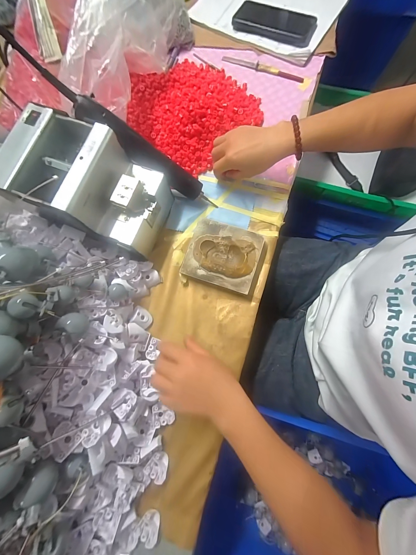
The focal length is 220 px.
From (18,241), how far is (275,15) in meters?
0.690

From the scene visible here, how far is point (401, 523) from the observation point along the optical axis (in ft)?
0.617

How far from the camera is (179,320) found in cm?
36.1

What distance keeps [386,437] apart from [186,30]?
2.609 ft

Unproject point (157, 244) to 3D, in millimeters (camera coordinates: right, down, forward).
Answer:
(-91, -60, 393)

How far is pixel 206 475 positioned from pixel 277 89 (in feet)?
2.288

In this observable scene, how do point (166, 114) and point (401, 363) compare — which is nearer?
point (401, 363)

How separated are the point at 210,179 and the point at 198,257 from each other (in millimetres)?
162

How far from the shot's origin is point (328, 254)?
16.37 inches

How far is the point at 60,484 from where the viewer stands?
0.843 feet

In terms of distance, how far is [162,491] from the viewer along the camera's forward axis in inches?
12.33

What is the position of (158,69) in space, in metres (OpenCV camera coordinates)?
(-0.101, -0.426, 0.445)

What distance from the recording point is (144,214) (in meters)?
0.325

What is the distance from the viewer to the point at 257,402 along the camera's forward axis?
1.449 ft

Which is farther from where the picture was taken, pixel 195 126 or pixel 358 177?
pixel 358 177

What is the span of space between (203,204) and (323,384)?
378 millimetres

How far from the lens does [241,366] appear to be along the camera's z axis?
343 millimetres

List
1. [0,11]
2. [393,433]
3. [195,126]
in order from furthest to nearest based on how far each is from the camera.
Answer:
[0,11] > [195,126] > [393,433]

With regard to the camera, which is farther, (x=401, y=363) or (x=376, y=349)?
(x=376, y=349)

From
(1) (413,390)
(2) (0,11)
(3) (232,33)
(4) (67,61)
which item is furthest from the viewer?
(2) (0,11)

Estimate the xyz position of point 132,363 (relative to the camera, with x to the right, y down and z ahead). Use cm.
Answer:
(-10.8, 12.2, 31.1)

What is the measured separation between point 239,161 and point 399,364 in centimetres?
31.7

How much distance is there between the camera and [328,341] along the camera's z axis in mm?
328
